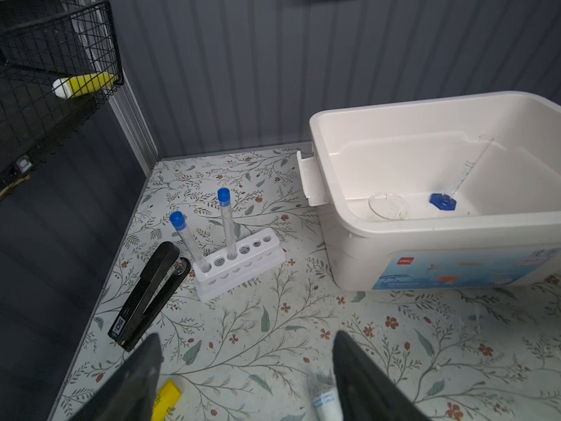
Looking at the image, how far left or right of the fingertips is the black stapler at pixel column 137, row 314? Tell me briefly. Something like 15.7 cm left.
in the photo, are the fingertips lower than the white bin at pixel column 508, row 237 Yes.
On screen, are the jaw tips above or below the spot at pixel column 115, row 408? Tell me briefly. In the photo, the jaw tips are above the spot at pixel column 115, row 408.
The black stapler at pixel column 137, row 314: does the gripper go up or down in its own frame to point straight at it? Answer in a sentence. To aim directly at the black stapler at pixel column 137, row 314, the end effector must shift, in its own frame, down.
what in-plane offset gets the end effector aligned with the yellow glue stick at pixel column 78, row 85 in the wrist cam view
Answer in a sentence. The move is 16.0 cm left and 8.7 cm up.
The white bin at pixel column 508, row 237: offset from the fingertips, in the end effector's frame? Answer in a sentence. Using the gripper's own axes, the move from the fingertips to the white bin at pixel column 508, row 237 is 26.4 cm right, 4.0 cm down and 13.4 cm forward.
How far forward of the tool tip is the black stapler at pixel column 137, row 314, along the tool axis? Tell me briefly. Something like 18.5 cm.
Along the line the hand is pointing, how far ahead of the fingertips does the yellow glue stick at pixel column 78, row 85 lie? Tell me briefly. 19.7 cm more.
